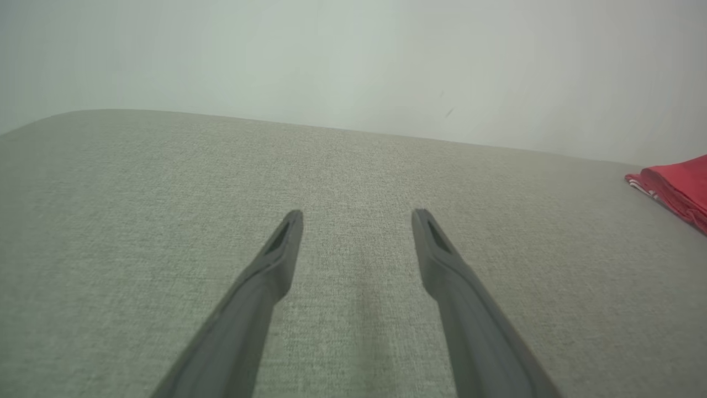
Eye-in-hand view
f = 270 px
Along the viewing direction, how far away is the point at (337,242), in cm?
18 centimeters from the camera.
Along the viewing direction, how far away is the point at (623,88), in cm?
53 centimeters from the camera.
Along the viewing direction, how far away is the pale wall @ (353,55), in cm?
46 centimeters from the camera.
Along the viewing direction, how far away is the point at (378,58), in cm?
46 centimeters from the camera.
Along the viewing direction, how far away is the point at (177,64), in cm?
44 centimeters from the camera.
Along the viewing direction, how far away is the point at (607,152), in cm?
62 centimeters from the camera.
